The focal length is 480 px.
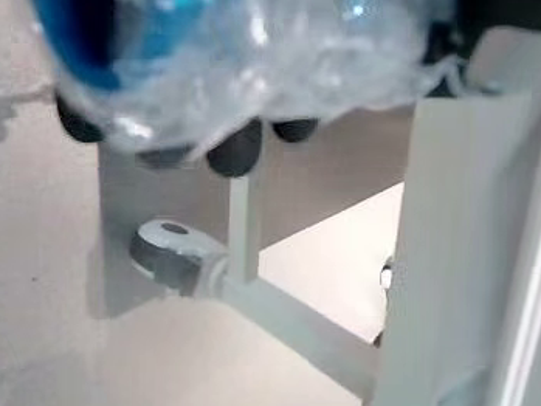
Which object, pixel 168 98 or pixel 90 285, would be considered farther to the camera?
pixel 90 285

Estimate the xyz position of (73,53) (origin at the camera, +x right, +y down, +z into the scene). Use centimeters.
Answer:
(-4.3, -3.3, 10.0)

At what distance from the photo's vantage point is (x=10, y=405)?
2.109ft

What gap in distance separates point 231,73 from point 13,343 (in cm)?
66.8

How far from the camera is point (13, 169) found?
55.1cm

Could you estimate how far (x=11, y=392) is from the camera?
2.098ft

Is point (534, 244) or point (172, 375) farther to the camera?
point (172, 375)

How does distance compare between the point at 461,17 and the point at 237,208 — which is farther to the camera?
the point at 237,208

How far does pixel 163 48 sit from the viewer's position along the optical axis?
89mm

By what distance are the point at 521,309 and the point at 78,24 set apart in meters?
0.27

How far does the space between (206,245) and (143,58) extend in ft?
1.95

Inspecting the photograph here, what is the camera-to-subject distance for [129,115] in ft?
0.34

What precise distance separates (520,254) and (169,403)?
2.546ft

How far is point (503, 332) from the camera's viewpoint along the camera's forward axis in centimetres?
29.0

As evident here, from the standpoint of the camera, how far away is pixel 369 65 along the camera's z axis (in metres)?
0.09

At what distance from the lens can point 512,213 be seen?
0.884 feet

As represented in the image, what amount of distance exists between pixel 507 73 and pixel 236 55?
6.1cm

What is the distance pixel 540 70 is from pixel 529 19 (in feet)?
0.09

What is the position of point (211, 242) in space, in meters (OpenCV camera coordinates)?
(-0.087, 0.057, 0.701)

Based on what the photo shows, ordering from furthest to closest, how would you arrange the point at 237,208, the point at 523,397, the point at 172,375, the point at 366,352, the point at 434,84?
the point at 172,375
the point at 237,208
the point at 366,352
the point at 523,397
the point at 434,84

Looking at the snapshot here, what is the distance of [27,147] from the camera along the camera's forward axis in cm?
55.5

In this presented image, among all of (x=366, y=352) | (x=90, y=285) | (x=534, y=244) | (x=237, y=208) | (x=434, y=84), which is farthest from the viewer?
(x=90, y=285)

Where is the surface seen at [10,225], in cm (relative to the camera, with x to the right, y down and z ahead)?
(-32.1, 2.8, 56.9)
